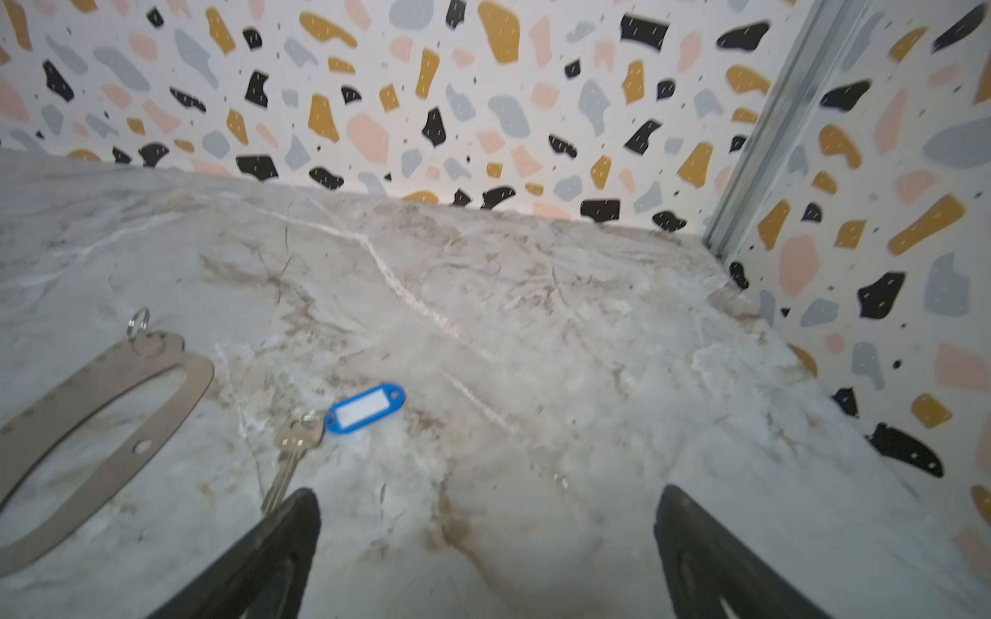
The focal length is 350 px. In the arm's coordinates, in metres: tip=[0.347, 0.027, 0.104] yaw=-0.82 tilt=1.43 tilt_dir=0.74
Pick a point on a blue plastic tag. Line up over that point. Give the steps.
Blue plastic tag: at (349, 416)
Spot straight below the gripper: below the picture
Offset right in the picture ≈ -0.075 m
Offset up in the picture ≈ 0.091 m
Picture right, in the arm's axes = (cos(yaw), sin(yaw)) = (cos(-0.82), sin(-0.82)) = (0.682, -0.731)
Picture up, in the arm's axes = (-sin(yaw), cos(yaw)) = (0.731, 0.682)
Move = offset right × picture right + offset up × picture up = -0.075 × (0.682, -0.731) + 0.091 × (0.731, 0.682) = (0.015, 0.117) m
New position = tip + move = (0.347, 0.027) + (0.015, 0.117) = (0.362, 0.144) m
Length of the move = √(0.015² + 0.117²) = 0.118 m
Lined up already (within 0.02 m)? 0.118 ≥ 0.02, so no
